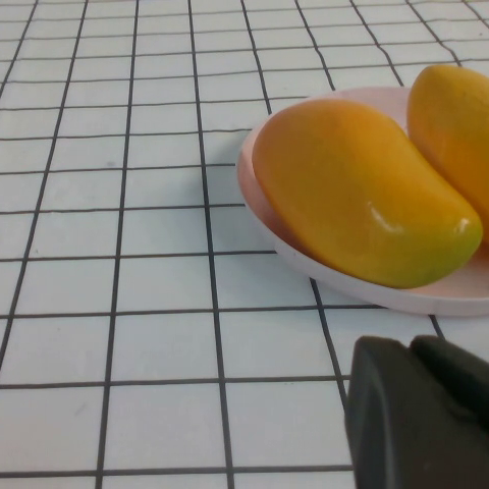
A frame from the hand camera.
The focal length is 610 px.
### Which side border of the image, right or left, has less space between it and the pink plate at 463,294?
right

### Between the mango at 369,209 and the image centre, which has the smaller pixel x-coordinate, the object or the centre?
the centre

